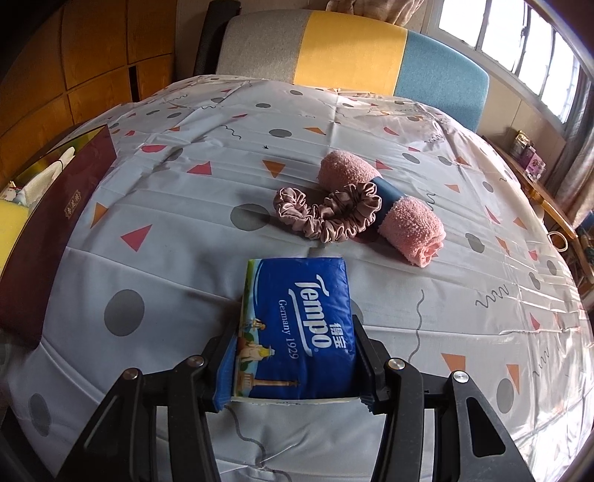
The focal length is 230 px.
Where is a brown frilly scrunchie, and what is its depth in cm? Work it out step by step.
Position in the image: (347, 211)
Opposite edges: (279, 217), (378, 210)
Size in the image = √((378 − 279)² + (217 − 210)²) = 99 px
Real size ≈ 6.9 cm
Distance from the camera = focal length × real size / size in the image = 230 × 6.9 / 99 = 16.0 cm
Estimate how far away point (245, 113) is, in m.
0.332
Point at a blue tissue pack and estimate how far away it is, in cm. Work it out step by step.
Position in the image: (296, 337)
Opposite edges: (238, 329), (353, 329)
Size in the image = 353 − 238 = 115 px
Real size ≈ 5.0 cm
Distance from the camera = focal length × real size / size in the image = 230 × 5.0 / 115 = 10.0 cm
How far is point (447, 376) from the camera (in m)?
0.113
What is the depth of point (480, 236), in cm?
21.1
